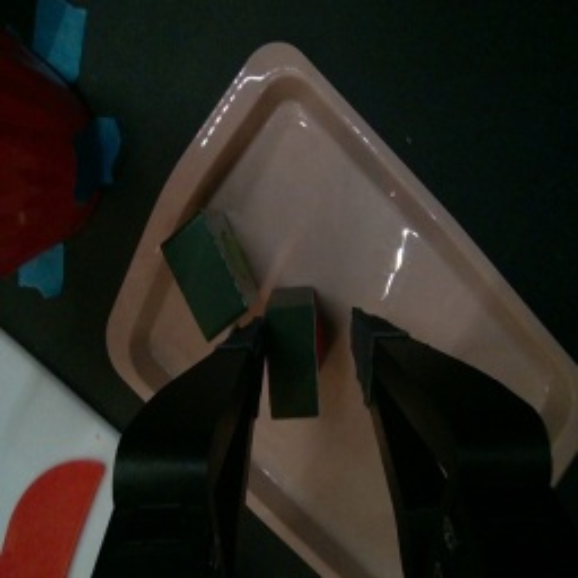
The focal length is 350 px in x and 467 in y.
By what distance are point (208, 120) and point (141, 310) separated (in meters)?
0.075

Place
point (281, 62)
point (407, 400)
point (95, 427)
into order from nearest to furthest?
point (407, 400)
point (281, 62)
point (95, 427)

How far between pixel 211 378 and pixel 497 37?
0.164 m

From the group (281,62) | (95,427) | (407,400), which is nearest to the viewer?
(407,400)

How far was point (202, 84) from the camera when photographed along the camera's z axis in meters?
0.165

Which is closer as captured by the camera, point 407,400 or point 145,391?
point 407,400

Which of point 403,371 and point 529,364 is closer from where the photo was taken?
point 403,371

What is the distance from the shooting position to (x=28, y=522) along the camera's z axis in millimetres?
196

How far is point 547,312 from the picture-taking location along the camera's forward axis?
175 mm

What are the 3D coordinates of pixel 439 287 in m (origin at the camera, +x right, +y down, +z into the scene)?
(0.072, -0.001, 0.172)

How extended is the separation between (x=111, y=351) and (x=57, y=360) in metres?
0.041

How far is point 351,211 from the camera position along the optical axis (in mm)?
168

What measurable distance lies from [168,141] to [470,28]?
0.144 meters

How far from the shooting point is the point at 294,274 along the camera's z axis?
0.565ft

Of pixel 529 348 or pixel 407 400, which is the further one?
pixel 529 348

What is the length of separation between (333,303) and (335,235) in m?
0.025

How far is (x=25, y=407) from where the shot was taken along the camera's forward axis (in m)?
0.191

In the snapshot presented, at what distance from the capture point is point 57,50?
6.58 inches

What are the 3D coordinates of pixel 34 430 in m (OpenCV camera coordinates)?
(-0.140, 0.057, 0.190)

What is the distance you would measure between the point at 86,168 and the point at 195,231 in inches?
2.55

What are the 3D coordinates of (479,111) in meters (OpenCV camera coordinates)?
(0.086, -0.061, 0.160)

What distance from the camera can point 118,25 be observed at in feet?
0.537

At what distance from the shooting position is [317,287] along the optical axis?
0.173 metres
